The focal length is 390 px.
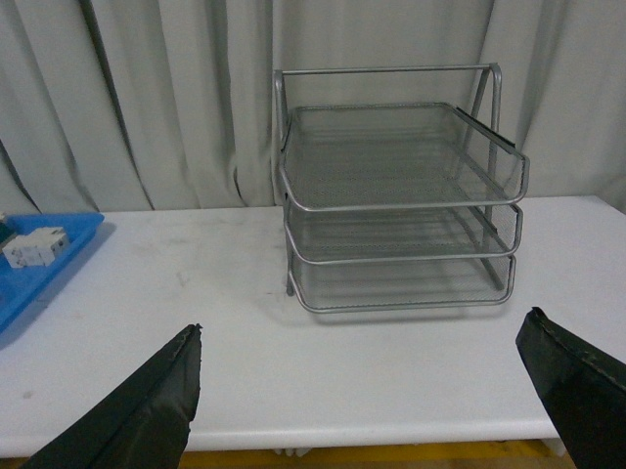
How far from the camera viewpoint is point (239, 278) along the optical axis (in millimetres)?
565

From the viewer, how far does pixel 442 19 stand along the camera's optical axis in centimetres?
59.0

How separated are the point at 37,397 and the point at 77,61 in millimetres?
482

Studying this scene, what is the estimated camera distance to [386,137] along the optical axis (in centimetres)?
69.6

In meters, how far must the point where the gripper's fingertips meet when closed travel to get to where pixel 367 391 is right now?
0.329

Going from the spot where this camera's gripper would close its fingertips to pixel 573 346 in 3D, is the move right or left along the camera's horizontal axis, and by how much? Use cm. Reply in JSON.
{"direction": "right", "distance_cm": 4.8}

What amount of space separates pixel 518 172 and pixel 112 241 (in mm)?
622

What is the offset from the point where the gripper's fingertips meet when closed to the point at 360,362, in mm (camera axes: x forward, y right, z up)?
(330, 44, -114)

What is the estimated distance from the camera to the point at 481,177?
51.4cm

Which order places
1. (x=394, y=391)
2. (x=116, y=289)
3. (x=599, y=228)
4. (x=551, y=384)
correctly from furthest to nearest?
(x=599, y=228) > (x=116, y=289) > (x=394, y=391) > (x=551, y=384)

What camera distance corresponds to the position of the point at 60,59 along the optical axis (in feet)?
1.925

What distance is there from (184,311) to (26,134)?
0.452 m

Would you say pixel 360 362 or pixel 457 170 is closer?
pixel 360 362

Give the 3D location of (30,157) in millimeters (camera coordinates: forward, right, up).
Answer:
(688, -504, 146)

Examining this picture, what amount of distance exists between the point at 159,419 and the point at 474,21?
2.278 ft

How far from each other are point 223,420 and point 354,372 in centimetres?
14.2

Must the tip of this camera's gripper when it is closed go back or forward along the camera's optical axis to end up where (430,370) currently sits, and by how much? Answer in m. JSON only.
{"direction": "forward", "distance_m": 0.317}

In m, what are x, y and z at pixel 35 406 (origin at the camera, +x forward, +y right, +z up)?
(0.394, -0.283, -0.171)

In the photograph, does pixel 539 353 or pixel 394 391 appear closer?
pixel 539 353

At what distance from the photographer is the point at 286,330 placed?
0.475m

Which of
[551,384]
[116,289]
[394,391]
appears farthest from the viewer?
[116,289]

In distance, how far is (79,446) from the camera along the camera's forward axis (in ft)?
0.205

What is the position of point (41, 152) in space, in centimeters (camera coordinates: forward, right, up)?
(68.3, -48.1, 15.3)

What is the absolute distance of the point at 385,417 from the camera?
371 mm

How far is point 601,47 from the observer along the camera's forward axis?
1.982 feet

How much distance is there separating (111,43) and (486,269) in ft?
2.126

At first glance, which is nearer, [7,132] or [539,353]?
[539,353]
